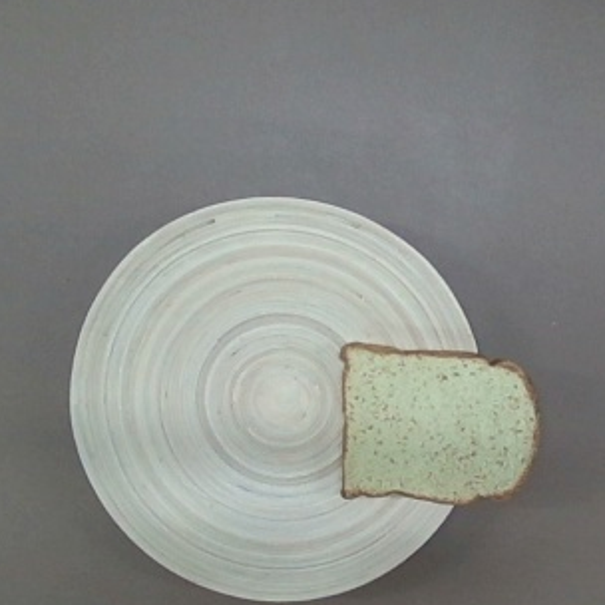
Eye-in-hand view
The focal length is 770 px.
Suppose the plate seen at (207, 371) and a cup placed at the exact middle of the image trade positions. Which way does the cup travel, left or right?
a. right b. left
b
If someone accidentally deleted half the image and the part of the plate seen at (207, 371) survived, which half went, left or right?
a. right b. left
a
